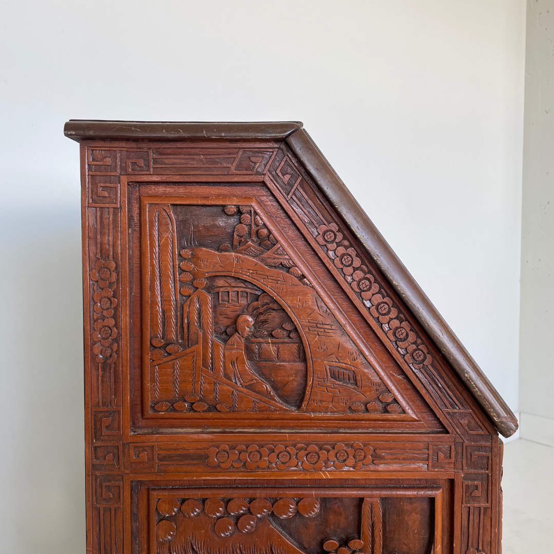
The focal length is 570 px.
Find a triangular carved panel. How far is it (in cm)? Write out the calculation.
Location: (258, 318)
Opposite edges: (140, 239), (437, 429)
Size in pixels = √((437 - 140)² + (429 - 239)²) = 353 px
Physical size ≈ 37.5 cm
Depth = focal length · physical size / size in pixels = 570 · 37.5 / 353 = 60.6 cm
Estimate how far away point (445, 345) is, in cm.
59.1
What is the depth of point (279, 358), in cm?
61.1
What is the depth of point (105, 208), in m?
0.589
